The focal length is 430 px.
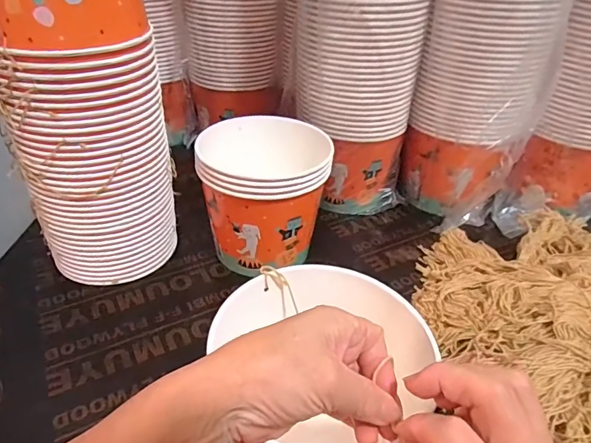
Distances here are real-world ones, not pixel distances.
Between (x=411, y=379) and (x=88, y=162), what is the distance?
37.4cm

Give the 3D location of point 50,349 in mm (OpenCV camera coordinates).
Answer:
(-263, 137, 448)

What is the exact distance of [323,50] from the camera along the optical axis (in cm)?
53.4

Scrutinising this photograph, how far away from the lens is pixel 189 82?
2.510 ft

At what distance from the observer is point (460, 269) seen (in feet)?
1.828

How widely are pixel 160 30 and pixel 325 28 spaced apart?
0.341 m

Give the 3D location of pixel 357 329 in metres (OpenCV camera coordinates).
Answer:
(0.037, 0.066, 0.268)

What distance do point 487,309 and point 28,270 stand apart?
55.9 cm

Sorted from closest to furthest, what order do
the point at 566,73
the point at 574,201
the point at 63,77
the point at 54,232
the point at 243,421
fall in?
the point at 243,421 < the point at 63,77 < the point at 54,232 < the point at 566,73 < the point at 574,201

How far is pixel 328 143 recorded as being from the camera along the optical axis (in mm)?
526

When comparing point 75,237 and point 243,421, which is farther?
point 75,237

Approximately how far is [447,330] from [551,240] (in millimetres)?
252

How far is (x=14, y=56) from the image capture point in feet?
1.217

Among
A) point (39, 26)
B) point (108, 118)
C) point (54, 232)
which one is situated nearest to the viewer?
point (39, 26)

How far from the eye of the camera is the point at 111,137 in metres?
0.448

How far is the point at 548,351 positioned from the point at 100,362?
0.445 meters

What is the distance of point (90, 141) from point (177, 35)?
1.233 ft

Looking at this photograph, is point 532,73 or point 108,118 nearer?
point 108,118

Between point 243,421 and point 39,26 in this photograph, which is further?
point 39,26

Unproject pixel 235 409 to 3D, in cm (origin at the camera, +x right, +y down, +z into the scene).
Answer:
(-3.2, 9.8, 22.5)

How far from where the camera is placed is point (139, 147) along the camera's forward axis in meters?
0.480

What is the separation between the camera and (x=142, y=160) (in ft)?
1.614

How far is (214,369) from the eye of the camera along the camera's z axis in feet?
0.756
